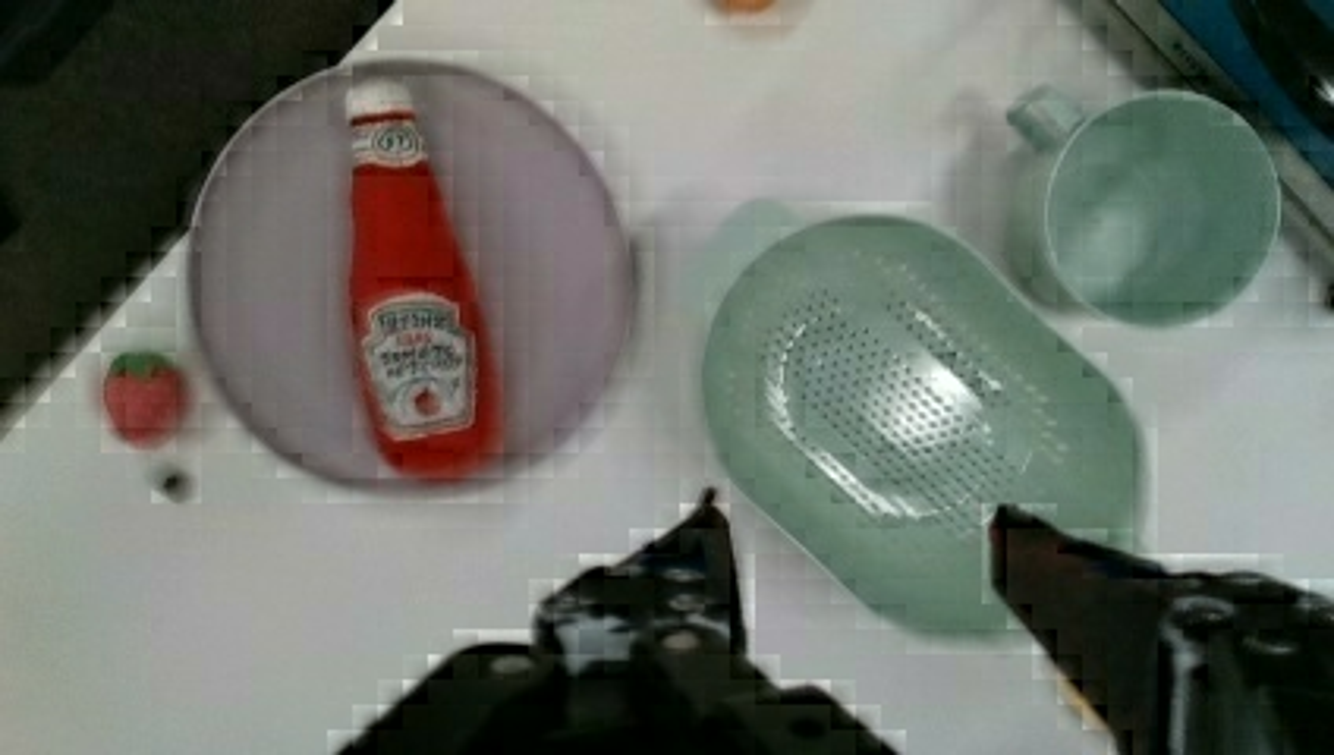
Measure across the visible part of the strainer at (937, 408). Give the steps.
Real size ≈ 17.7 cm
Edge pixels: (805, 547), (1031, 310)
Size in the image = √((1031 - 805)² + (547 - 310)²) = 327 px
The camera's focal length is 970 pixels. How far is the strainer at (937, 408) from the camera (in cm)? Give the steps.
Distance = focal length × real size / size in the image = 970 × 17.7 / 327 = 52.5 cm
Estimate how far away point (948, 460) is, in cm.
54.4
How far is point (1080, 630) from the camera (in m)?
0.151
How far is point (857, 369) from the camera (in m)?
0.546
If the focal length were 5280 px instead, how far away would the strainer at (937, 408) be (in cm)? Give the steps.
Distance = focal length × real size / size in the image = 5280 × 17.7 / 327 = 285.8 cm
